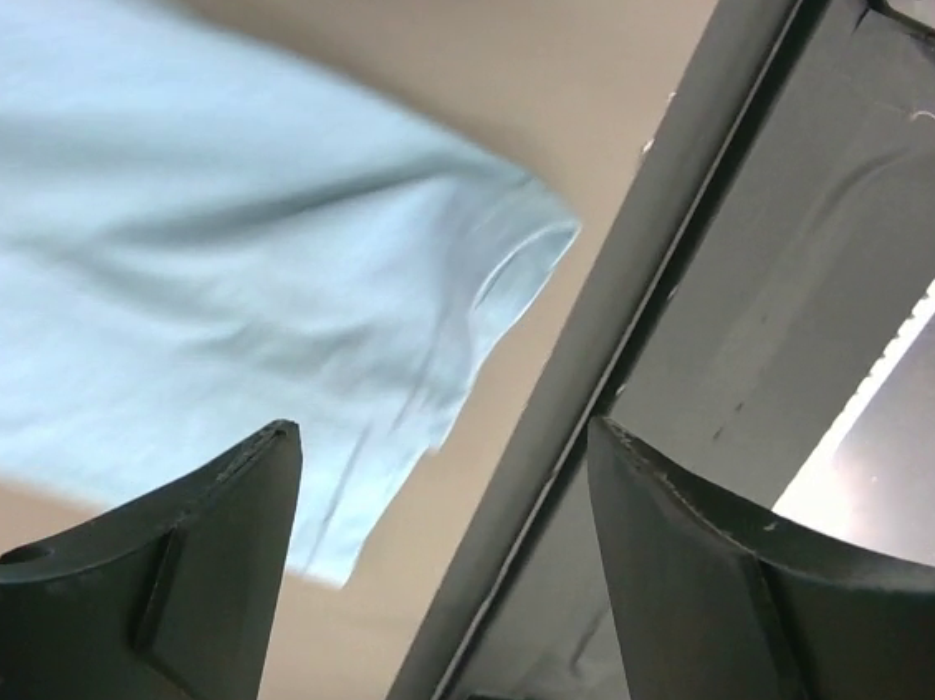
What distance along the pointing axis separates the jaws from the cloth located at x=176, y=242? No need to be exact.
Close to 5 in.

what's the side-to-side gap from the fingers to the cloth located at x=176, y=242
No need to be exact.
My estimate is 4 in to the left.

